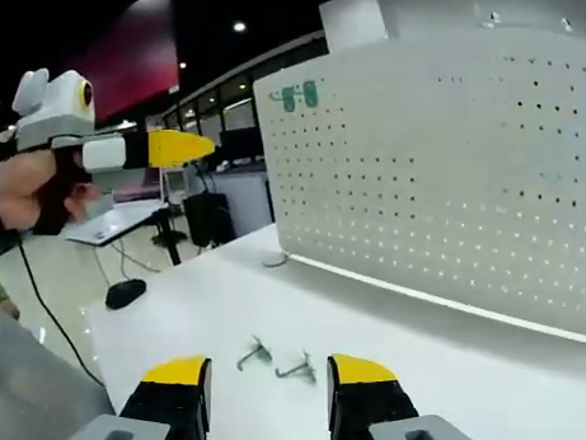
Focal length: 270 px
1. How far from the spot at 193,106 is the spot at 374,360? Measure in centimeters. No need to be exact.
Approx. 583 centimeters
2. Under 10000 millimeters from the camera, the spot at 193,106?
Yes
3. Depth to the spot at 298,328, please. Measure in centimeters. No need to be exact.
Approx. 35 centimeters
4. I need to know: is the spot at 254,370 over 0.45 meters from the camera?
No
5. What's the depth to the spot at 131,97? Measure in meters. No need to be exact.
Approx. 0.58 meters
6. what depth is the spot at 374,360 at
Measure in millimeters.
Approx. 275 millimeters
